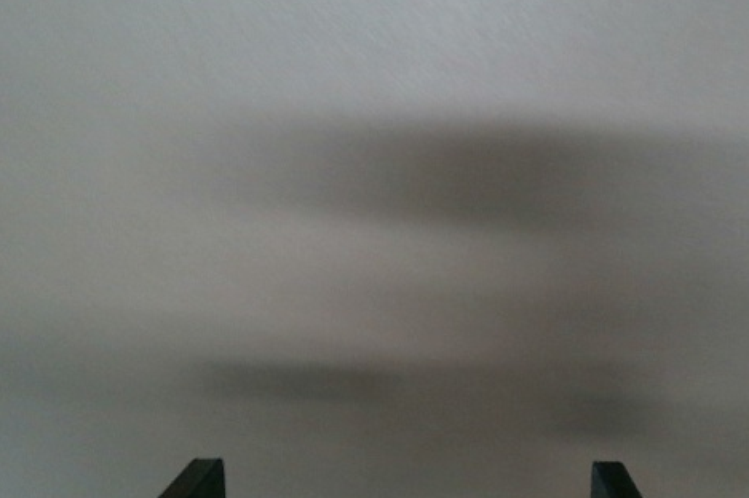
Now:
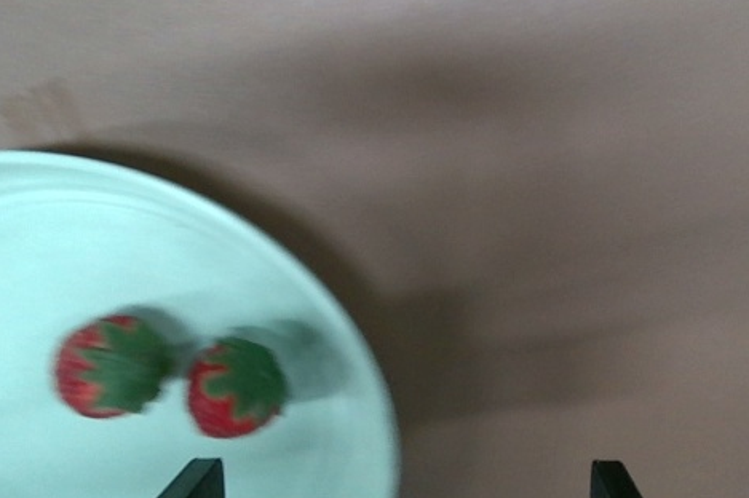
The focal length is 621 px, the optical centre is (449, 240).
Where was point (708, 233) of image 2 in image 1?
[124, 130]
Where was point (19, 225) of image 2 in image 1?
out of view
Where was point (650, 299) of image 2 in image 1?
[62, 182]
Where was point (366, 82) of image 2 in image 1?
out of view
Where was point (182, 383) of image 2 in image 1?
out of view
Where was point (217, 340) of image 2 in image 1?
out of view
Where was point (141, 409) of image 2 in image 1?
out of view
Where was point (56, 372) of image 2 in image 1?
out of view
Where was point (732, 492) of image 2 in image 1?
[142, 432]
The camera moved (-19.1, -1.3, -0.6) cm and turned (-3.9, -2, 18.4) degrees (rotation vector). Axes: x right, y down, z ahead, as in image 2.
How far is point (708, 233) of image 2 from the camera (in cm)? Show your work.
In image 1: (124, 130)
Lens distortion: small
With the camera's turn undone = (124, 130) rotated by (3.9, 2, -18.4) degrees = (124, 193)
Shift in x = 124 - 708 = -584 px
Pixels from centre = 124 - 449 = -325 px
Depth = (focal length × move right - pixels from centre × move ahead) / shift = (621 × (-19.1) - (-325) × (-0.6)) / (-584) = (-11861.1 - 195) / (-584) = -12056.1 / (-584) = 20.6 cm
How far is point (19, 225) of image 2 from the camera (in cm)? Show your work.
In image 1: out of view, so can't triangulate
Depth ≈ 18.8 cm
